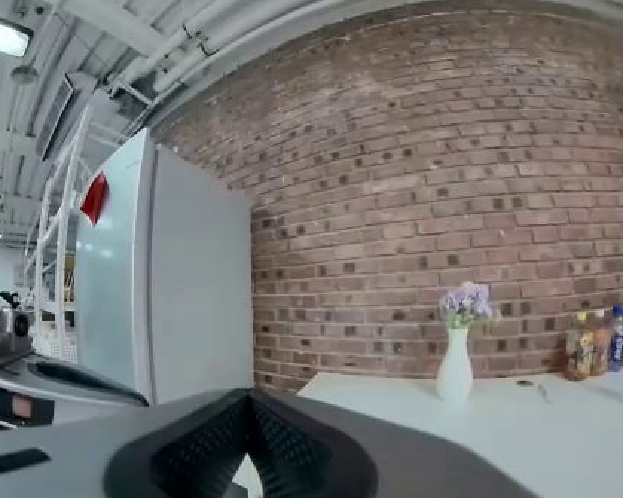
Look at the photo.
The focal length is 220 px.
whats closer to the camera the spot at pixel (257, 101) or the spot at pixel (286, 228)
spot at pixel (286, 228)
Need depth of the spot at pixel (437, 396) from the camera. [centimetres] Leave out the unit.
56.3
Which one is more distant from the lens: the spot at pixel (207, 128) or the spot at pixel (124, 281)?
spot at pixel (207, 128)
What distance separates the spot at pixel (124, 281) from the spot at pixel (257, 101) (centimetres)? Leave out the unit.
117.8
